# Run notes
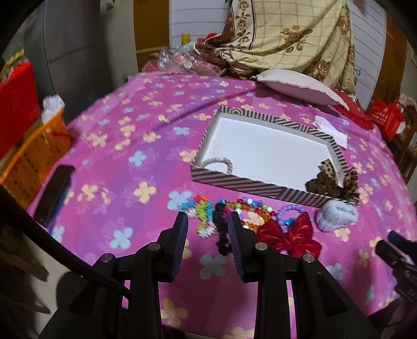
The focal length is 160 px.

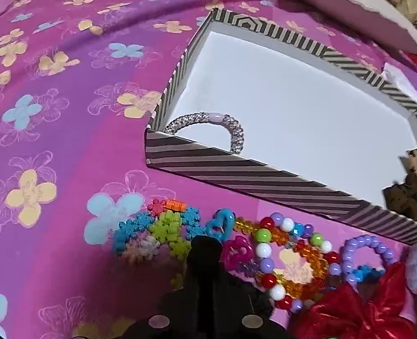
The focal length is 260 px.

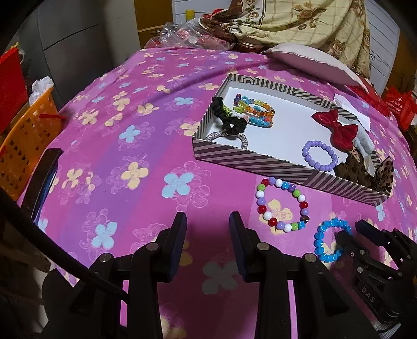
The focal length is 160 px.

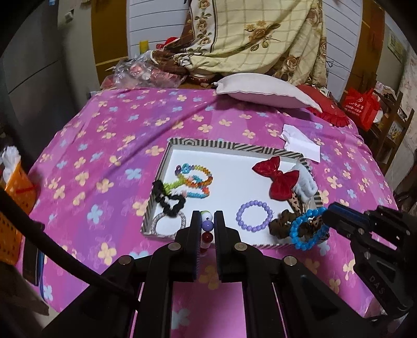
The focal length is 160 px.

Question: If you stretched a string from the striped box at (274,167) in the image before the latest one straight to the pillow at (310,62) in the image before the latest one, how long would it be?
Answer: My estimate is 19.4 in.

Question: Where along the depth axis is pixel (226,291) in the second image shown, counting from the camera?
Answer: Roughly 3.6 in.

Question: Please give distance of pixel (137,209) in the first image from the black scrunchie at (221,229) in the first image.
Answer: My estimate is 5.3 in.

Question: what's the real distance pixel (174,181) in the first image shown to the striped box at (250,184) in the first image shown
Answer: Straight line: 5.1 in.

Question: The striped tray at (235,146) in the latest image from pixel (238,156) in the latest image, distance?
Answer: About 1.1 in apart.

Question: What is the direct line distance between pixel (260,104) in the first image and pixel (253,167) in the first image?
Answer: Just about 12.6 in.

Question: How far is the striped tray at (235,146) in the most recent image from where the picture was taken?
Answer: That's 14.4 in.

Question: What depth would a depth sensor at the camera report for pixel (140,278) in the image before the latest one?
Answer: Roughly 2.1 in.

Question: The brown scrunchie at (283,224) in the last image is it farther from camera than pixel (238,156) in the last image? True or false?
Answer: False.

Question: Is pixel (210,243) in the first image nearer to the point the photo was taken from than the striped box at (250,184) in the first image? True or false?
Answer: True.

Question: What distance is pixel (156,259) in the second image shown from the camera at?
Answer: It's 5.7 in away.

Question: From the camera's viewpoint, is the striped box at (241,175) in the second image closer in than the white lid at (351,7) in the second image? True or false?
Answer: True.

